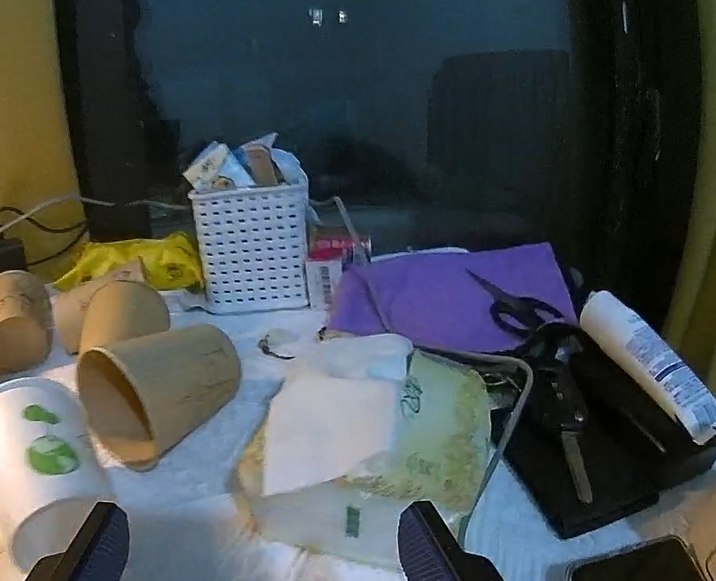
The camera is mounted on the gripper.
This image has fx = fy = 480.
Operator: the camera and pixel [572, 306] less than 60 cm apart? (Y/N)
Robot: Y
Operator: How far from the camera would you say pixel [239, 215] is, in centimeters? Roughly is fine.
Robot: 41 cm
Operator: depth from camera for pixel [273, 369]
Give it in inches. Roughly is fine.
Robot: 13 in
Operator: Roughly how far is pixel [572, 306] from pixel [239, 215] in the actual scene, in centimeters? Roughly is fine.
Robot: 29 cm
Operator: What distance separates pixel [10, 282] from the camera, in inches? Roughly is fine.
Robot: 14 in
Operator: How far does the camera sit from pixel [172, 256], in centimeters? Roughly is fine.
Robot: 43 cm
